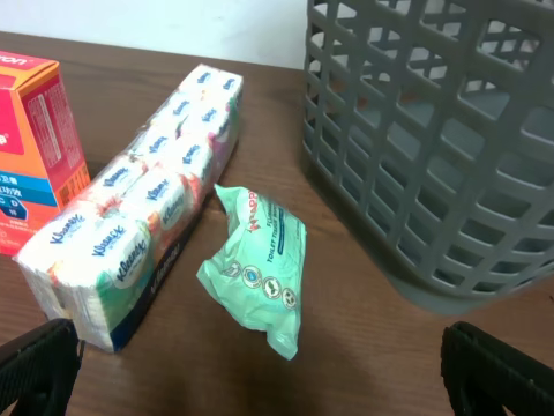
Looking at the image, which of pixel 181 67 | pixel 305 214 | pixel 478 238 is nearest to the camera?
pixel 478 238

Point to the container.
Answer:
(466, 150)

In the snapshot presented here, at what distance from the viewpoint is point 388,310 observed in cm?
28.1

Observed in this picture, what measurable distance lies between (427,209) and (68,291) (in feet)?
0.695

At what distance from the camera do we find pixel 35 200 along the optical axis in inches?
9.01

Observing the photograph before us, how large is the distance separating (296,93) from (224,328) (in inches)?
14.59

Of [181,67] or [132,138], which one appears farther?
[181,67]

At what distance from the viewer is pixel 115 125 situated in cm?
41.3

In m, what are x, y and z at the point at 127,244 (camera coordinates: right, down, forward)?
(-0.086, 0.021, 0.211)

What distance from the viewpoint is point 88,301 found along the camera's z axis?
0.636 feet

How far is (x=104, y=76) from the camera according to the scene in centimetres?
49.6

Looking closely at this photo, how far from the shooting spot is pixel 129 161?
0.268 m

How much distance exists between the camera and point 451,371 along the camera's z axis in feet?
0.302

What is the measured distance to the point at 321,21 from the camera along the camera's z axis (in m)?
0.257

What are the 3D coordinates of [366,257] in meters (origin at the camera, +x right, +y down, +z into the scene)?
(0.074, 0.041, 0.317)

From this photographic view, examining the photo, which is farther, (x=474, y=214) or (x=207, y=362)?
(x=207, y=362)

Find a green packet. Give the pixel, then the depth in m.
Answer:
[257, 260], 0.235 m

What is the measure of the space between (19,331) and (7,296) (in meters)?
0.032
